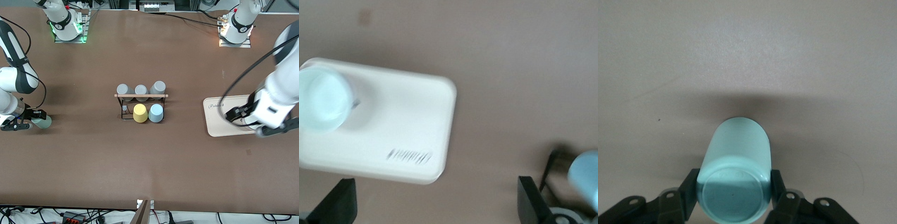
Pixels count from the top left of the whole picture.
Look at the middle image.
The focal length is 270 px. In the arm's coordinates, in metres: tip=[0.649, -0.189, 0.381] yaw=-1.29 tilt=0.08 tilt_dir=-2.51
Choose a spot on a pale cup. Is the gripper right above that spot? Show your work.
Pale cup: pixel (318, 98)
Going straight down, the gripper lands at: (445, 78)
Gap right in the picture: about -0.250 m
Gap up in the picture: about -0.032 m
Picture right, in the arm's axes = (cos(yaw), sin(yaw)) = (cos(-1.29), sin(-1.29)) = (0.277, -0.961)
Picture up, in the arm's axes = (-sin(yaw), cos(yaw)) = (0.961, 0.277)
Move = gap right * picture right + gap up * picture up = -0.250 * (0.277, -0.961) + (-0.032) * (0.961, 0.277) = (-0.100, 0.231) m
Goal = tip + move = (0.649, -0.189) + (-0.100, 0.231) = (0.549, 0.042) m
Distance to move = sqrt((-0.100)^2 + 0.231^2) = 0.252 m
Lined up (within 0.02 m)? 0.252 >= 0.02, so no
